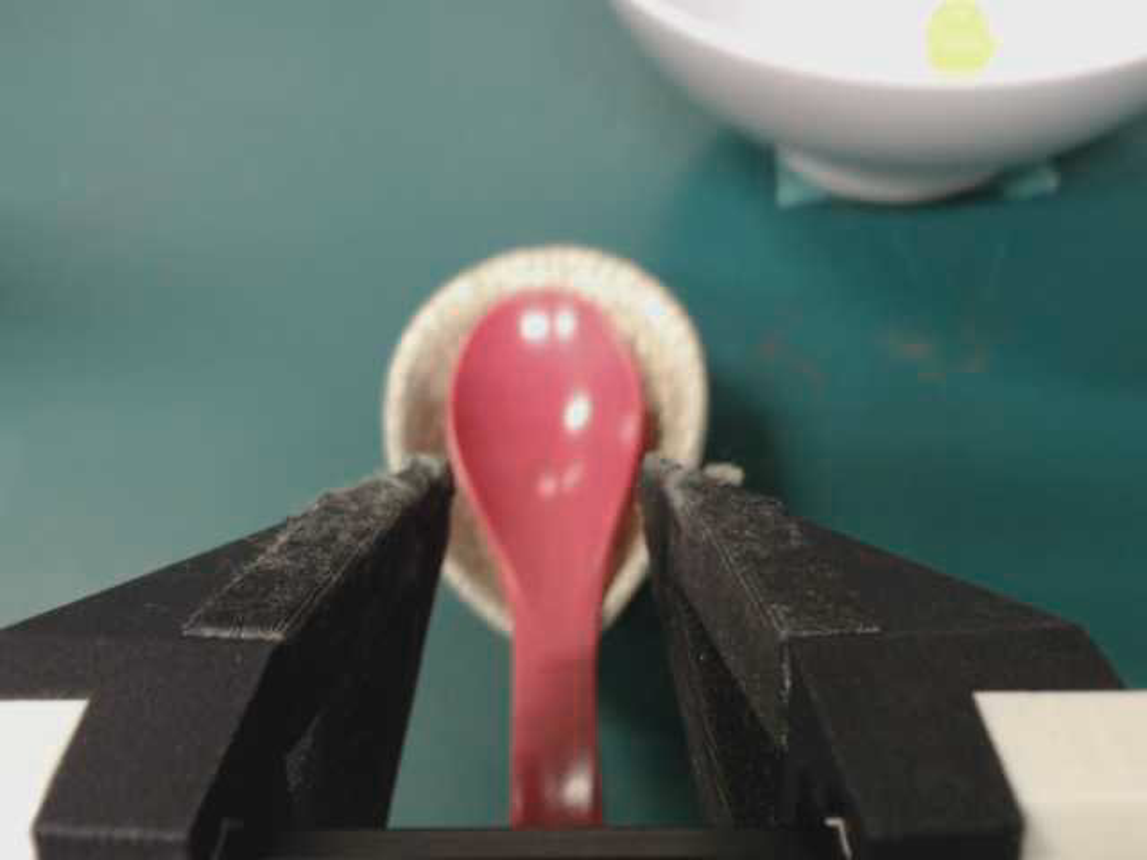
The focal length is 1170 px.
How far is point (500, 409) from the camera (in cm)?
23.5
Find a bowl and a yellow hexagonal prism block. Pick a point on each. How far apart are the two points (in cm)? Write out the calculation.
Bowl: pixel (896, 108), depth ≈ 21.5 cm
Yellow hexagonal prism block: pixel (957, 33), depth ≈ 28.6 cm
Gap in the image plane ≈ 5.3 cm
Depth gap = 28.6 - 21.5 = 7.1 cm
Distance = √(gap in the image plane² + depth gap²) = √(5.3² + 7.1²) = 8.9 cm
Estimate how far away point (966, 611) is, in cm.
9.4
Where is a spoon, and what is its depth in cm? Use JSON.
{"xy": [542, 484], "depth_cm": 22.4}
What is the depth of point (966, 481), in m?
0.240
